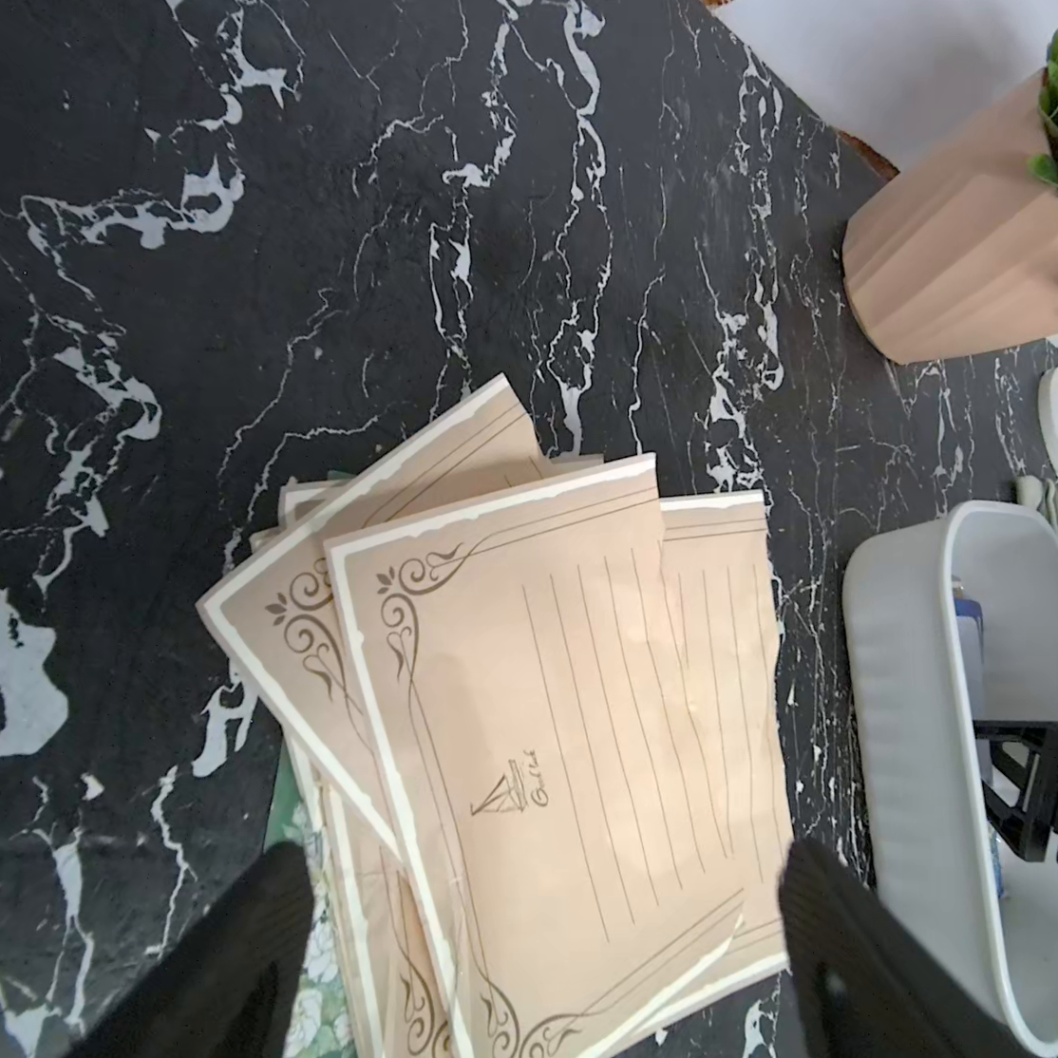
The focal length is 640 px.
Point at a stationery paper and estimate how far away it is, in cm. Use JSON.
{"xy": [503, 595], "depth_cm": 21.3}
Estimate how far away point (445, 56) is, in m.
0.268
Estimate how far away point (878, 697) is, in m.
0.326
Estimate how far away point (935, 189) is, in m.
0.359
